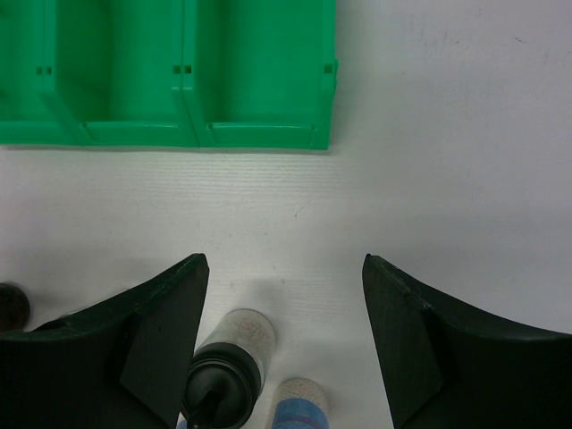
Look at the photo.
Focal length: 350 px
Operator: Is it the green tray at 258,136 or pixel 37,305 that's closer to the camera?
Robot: the green tray at 258,136
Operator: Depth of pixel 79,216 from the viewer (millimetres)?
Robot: 379 millimetres
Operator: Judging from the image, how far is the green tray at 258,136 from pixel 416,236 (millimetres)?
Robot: 179 millimetres
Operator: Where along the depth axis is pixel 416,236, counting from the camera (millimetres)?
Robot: 342 millimetres
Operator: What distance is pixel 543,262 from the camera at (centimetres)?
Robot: 33.0 centimetres
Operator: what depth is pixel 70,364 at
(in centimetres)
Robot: 5.8 centimetres
